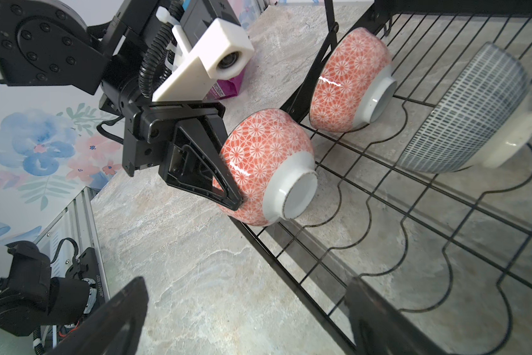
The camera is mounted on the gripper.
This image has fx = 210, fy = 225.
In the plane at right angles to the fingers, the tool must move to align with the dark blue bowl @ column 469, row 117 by 17 centimeters to the right and 5 centimeters up.
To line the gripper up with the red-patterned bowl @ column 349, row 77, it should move 10 centimeters to the right and 7 centimeters up.
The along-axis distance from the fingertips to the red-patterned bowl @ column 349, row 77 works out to 18 centimeters.
